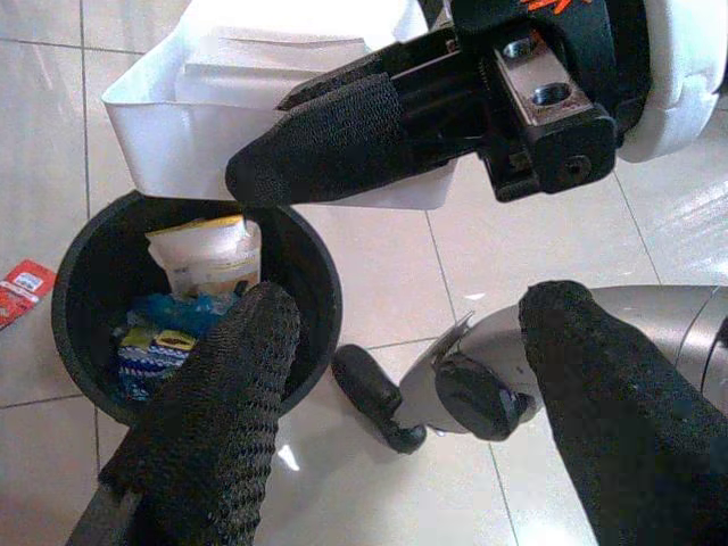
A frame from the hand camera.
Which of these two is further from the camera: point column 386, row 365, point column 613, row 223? Point column 613, row 223, by depth.
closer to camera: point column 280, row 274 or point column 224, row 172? Point column 224, row 172, it seems.
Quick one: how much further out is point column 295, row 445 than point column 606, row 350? Around 0.573 metres deeper.
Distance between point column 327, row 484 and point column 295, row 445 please Straight line: 0.069 metres.
